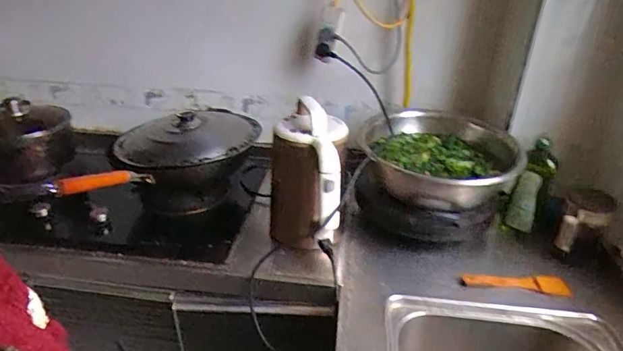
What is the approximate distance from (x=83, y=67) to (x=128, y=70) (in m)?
0.133

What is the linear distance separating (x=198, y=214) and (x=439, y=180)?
21.71 inches

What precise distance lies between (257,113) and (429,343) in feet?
2.471

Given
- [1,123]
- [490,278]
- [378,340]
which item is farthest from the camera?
[1,123]

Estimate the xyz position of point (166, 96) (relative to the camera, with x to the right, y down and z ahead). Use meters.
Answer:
(-0.420, -0.227, 1.238)

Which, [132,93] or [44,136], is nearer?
[44,136]

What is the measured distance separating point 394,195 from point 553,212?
0.405 m

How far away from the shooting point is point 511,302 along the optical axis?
80.4 centimetres

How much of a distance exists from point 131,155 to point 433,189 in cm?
67.1

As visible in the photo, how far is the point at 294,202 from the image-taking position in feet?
2.817

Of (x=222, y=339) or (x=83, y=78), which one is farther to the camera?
(x=83, y=78)

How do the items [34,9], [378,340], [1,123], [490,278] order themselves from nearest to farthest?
[378,340], [490,278], [1,123], [34,9]

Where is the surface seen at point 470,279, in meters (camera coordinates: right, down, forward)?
(0.309, 0.201, 0.833)

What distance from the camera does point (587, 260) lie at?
0.877 metres

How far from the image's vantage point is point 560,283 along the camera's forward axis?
833mm

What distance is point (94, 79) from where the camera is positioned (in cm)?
126.7

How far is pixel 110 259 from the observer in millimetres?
873

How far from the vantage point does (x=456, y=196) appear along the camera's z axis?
871 mm

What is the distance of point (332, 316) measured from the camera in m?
0.864

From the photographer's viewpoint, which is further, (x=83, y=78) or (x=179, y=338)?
(x=83, y=78)

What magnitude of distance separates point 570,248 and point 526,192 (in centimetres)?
14.6

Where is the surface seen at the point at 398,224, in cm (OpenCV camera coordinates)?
(19.0, 10.7, 93.5)

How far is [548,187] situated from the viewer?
3.161ft
